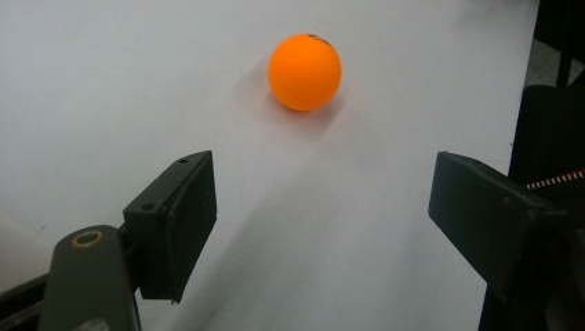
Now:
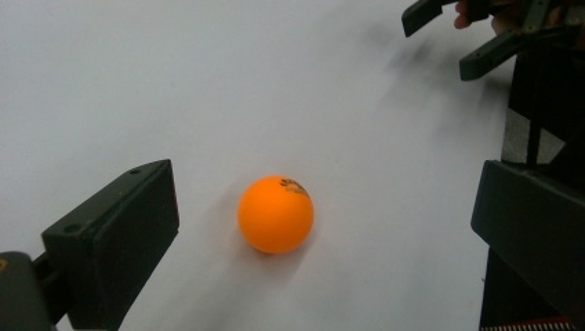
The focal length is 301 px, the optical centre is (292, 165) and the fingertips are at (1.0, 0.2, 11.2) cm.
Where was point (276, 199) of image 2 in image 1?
[305, 52]
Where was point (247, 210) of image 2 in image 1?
[278, 68]
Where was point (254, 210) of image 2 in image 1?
[285, 66]
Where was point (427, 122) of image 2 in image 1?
[450, 11]
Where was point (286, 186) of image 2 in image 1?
[314, 38]
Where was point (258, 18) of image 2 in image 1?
out of view
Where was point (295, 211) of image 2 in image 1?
[324, 63]
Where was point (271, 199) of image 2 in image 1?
[300, 52]
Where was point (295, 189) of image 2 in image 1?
[323, 41]
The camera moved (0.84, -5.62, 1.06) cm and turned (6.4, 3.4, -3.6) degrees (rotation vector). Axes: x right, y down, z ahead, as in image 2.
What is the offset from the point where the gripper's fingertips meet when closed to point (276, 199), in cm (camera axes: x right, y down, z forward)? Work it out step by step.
Same point in image 1: (305, 52)
Lens distortion: small
With the camera's turn undone = (305, 52) rotated by (-6.4, -3.4, 3.6) degrees = (293, 90)
Parallax in y = 90 - 199 = -109 px
Pixels from centre = 90 - 165 = -75 px
Depth = (focal length * move down - pixels from centre * move ahead) / parallax = (301 * (-5.62) - (-75) * 1.06) / (-109) = (-1691.62 - (-79.5)) / (-109) = -1612.12 / (-109) = 14.8 cm
Right of the camera = (x - centre x) * depth / focal length = (276 - 292) * 14.8 / 301 = -0.8 cm
Down from the camera = (y - centre y) * depth / focal length = (199 - 165) * 14.8 / 301 = 1.7 cm
From the fingertips = (right, down, depth) - fingertips = (-0.8, 1.7, 14.8) - (1.0, 0.2, 11.2) = (-1.8, 1.5, 3.6) cm
Between the fingers? no
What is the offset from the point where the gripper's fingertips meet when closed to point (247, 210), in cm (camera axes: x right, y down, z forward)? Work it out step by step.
Same point in image 1: (278, 68)
Lens distortion: small
With the camera's turn undone = (278, 68) rotated by (-6.4, -3.4, 3.6) degrees = (266, 102)
Parallax in y = 102 - 210 = -108 px
Pixels from centre = 102 - 165 = -63 px
Depth = (focal length * move down - pixels from centre * move ahead) / parallax = (301 * (-5.62) - (-63) * 1.06) / (-108) = (-1691.62 - (-66.78)) / (-108) = -1624.84 / (-108) = 15.0 cm
Right of the camera = (x - centre x) * depth / focal length = (247 - 292) * 15.0 / 301 = -2.2 cm
Down from the camera = (y - centre y) * depth / focal length = (210 - 165) * 15.0 / 301 = 2.2 cm
From the fingertips = (right, down, depth) - fingertips = (-2.2, 2.2, 15.0) - (1.0, 0.2, 11.2) = (-3.2, 2.0, 3.8) cm
Between the fingers? no
